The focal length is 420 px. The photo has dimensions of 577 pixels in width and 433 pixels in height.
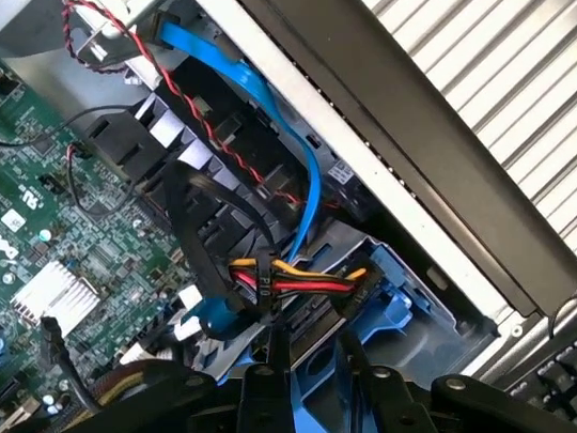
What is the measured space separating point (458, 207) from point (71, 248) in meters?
0.264

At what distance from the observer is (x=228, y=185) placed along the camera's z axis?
0.748 ft

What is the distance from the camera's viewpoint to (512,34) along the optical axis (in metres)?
0.343

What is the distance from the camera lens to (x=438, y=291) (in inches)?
7.33

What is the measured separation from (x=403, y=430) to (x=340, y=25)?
134 mm

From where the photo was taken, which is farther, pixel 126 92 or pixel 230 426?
pixel 126 92

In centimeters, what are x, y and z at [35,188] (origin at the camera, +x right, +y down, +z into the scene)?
(-18.0, -2.0, 29.5)

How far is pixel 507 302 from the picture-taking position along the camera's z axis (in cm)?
17.4

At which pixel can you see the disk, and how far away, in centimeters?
(390, 307), 20.5 centimeters

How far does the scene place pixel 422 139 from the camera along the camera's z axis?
0.162 metres

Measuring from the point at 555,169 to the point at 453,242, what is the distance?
25.5 centimetres

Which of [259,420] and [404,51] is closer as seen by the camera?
[259,420]

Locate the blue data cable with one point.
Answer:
(313, 179)

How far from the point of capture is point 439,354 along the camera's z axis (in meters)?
0.202

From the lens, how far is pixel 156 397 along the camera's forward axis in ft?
0.305

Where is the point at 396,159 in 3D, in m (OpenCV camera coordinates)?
(0.042, -0.022, 0.163)

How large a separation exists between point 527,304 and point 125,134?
0.210 meters

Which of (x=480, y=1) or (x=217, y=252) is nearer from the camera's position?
(x=217, y=252)

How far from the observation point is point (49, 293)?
29.2 centimetres
